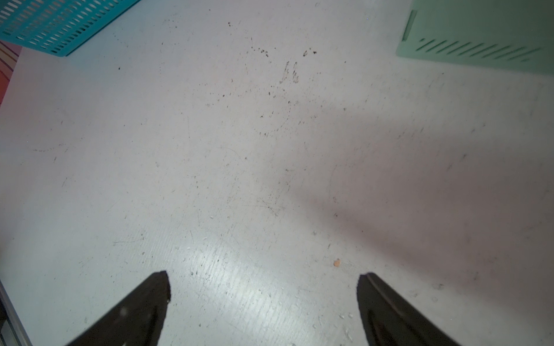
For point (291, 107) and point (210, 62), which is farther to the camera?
point (210, 62)

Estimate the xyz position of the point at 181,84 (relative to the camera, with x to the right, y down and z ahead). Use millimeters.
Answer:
(-124, -107, 249)

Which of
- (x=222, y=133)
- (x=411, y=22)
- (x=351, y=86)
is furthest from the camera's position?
(x=222, y=133)

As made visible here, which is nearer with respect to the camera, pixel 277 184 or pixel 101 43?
pixel 277 184

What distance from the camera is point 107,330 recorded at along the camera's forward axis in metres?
0.06

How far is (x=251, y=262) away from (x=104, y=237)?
8.63 inches

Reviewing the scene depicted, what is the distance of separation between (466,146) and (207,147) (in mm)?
226

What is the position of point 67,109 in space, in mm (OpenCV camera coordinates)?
(-376, -106, 336)

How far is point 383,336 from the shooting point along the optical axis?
84mm

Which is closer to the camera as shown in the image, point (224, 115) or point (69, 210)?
point (224, 115)

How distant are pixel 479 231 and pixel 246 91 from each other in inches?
8.70

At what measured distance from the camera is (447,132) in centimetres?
14.9

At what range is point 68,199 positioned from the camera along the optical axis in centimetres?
29.3

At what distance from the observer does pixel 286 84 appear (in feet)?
0.65

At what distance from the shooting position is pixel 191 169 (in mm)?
221

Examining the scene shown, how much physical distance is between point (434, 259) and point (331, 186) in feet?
0.28

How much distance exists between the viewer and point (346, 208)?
16.3cm

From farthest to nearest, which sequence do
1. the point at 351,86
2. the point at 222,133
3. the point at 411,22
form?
the point at 222,133
the point at 351,86
the point at 411,22

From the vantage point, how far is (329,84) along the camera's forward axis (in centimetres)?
18.4

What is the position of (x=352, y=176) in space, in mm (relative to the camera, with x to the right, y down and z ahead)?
(62, 3, 166)

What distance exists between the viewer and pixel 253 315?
0.17 metres

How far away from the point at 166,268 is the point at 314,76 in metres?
0.24

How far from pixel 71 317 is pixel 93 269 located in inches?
2.69
